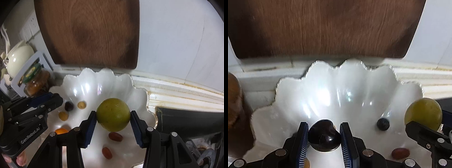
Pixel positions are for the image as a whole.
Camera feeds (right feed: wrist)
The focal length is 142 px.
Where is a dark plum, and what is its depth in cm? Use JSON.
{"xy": [324, 136], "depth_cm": 11.2}
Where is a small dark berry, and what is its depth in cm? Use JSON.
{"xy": [383, 124], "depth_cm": 21.1}
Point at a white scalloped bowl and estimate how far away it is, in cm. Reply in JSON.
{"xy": [348, 81], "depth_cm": 23.7}
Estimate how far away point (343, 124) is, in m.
0.118
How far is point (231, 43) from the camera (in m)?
0.162
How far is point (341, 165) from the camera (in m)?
0.182
